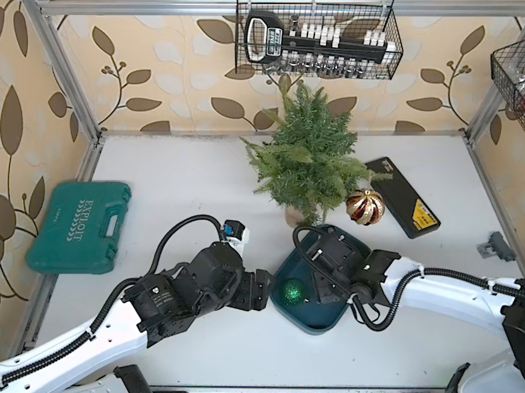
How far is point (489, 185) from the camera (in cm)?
116.7
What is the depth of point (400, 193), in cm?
107.3
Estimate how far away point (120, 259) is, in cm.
97.6
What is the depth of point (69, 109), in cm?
114.8
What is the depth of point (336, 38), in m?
0.838
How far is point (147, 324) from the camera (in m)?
0.505
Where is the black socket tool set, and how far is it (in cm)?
(270, 38), 86.0 cm
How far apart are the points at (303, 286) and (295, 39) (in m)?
0.544
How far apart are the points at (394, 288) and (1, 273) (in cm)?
79.7
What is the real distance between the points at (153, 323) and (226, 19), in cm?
74.1
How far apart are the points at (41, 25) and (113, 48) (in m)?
0.169
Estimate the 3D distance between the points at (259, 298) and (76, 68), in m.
0.825
